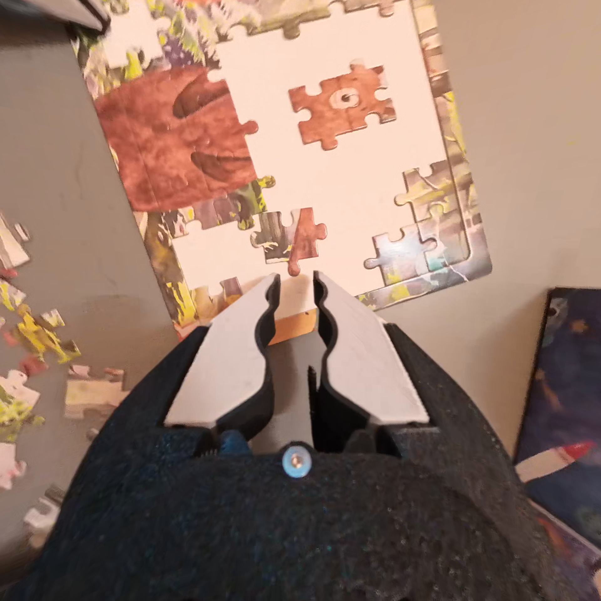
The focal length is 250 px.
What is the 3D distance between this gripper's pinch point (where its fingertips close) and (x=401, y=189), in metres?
0.091

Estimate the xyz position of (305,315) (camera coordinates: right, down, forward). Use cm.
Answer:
(0.4, 1.0, 16.7)

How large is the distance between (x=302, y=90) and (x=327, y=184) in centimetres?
5.8

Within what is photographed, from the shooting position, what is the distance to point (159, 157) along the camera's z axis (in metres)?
0.152

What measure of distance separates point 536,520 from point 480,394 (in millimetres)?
87

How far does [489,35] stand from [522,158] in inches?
3.20

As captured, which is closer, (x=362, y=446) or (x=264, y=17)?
(x=362, y=446)

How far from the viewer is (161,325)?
0.522 feet

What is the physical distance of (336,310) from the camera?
10.2cm

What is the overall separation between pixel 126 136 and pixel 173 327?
0.117 metres

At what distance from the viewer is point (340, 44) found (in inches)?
6.19

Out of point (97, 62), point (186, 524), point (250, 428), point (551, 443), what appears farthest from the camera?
point (551, 443)

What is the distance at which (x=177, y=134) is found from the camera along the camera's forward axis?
0.500ft

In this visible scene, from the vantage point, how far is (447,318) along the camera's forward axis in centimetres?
17.6

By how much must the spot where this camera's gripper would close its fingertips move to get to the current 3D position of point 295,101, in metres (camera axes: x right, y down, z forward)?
(-0.003, -0.109, 0.005)

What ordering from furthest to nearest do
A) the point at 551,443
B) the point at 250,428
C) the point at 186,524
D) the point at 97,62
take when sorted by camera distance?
the point at 551,443 > the point at 97,62 > the point at 250,428 > the point at 186,524

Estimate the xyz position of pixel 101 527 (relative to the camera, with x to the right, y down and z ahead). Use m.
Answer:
(-0.034, 0.039, 0.043)

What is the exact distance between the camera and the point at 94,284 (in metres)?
0.154

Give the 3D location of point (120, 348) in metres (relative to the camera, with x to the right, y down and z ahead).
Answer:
(-0.113, 0.030, 0.158)

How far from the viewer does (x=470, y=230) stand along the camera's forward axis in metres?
0.173

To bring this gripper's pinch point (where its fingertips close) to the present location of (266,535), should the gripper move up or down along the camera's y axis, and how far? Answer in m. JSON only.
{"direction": "down", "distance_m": 0.054}

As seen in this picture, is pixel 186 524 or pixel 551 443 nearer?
pixel 186 524

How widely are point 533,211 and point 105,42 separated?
0.951ft

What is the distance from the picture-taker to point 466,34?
163 millimetres

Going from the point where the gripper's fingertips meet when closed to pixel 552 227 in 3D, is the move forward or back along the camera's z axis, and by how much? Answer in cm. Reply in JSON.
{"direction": "forward", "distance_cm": 2.6}

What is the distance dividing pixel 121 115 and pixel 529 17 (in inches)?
10.56

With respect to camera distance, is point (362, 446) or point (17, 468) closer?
point (362, 446)
